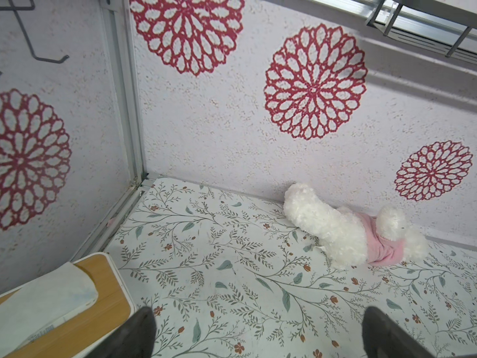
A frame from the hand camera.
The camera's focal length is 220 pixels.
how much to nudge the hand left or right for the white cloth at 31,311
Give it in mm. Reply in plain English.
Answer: The lateral move that lines the hand up with the white cloth at 31,311 is 260 millimeters left.
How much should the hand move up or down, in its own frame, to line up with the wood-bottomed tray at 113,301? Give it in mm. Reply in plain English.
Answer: The gripper's vertical error to the wood-bottomed tray at 113,301, expressed in its own frame, is 152 millimeters down.
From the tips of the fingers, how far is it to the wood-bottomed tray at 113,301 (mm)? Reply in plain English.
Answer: The wood-bottomed tray at 113,301 lies roughly 273 millimeters from the fingertips.
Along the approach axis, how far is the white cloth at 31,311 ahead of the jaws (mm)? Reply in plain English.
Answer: The remaining forward travel before the fingers are even with the white cloth at 31,311 is 101 millimeters.
